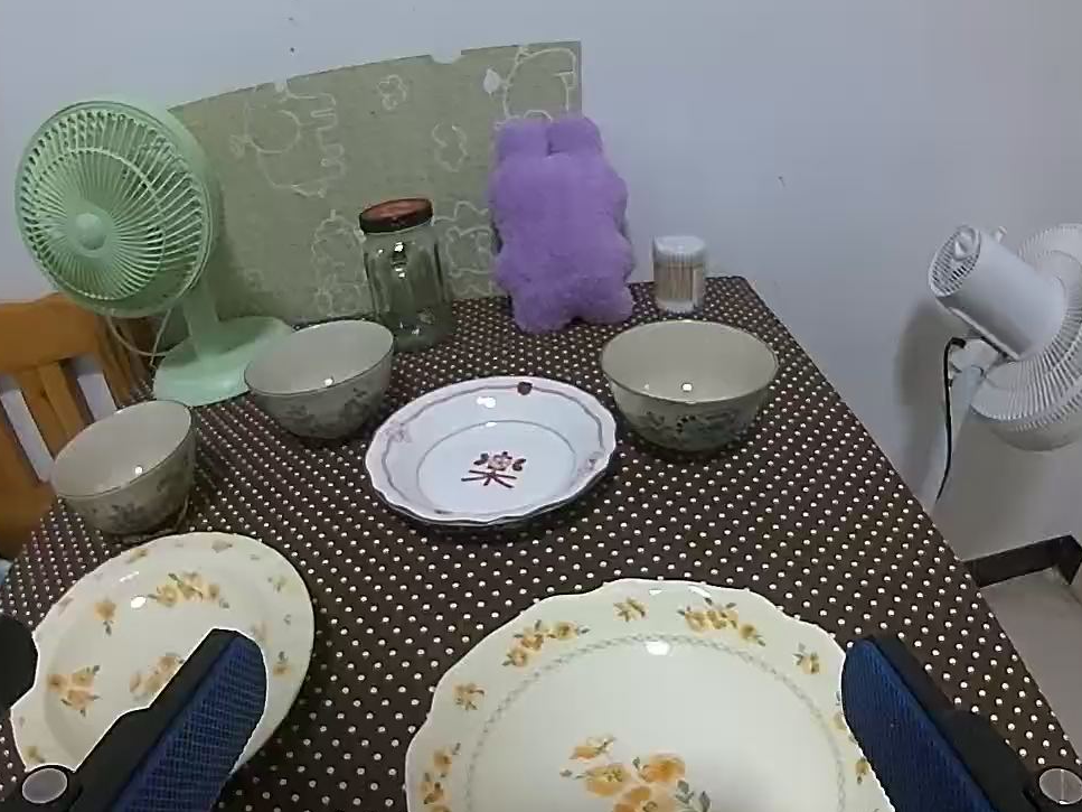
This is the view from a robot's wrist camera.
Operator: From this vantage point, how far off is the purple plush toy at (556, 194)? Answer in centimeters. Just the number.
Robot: 61.6
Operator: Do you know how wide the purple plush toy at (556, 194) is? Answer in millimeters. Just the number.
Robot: 121
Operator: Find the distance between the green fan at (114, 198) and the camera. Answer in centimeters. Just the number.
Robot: 45.0
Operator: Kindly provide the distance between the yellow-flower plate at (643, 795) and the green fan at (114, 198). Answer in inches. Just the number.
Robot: 21.7
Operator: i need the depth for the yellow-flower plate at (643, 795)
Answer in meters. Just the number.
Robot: 0.278
